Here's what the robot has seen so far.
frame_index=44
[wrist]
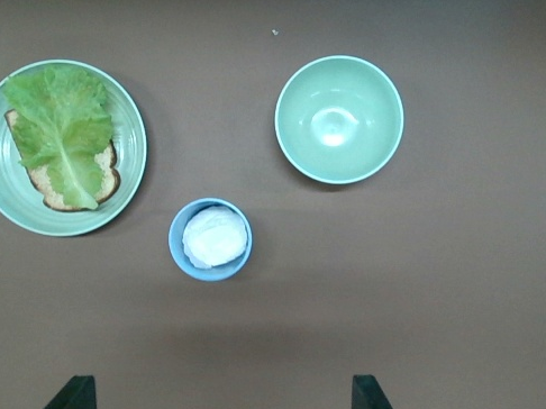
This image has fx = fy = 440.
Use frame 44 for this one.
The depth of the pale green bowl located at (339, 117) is 508 millimetres.
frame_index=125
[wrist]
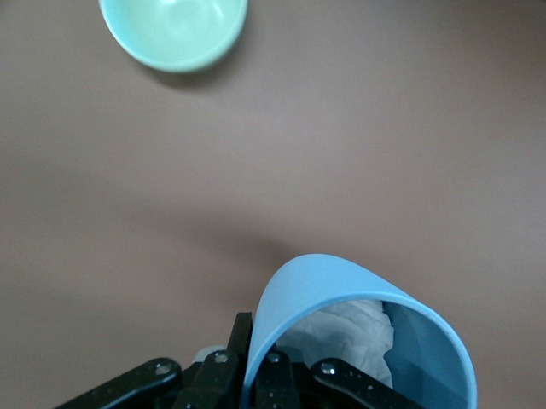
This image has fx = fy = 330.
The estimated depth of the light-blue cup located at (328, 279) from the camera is 132 millimetres.
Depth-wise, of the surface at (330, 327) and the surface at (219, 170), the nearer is the surface at (330, 327).
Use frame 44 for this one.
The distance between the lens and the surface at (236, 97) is 518 millimetres.
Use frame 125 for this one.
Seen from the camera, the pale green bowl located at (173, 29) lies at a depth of 347 millimetres.
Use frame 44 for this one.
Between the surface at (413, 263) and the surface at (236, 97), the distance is 288 millimetres.
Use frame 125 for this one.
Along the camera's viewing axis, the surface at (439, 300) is 406 millimetres out.
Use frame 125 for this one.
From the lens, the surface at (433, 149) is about 383 millimetres away.
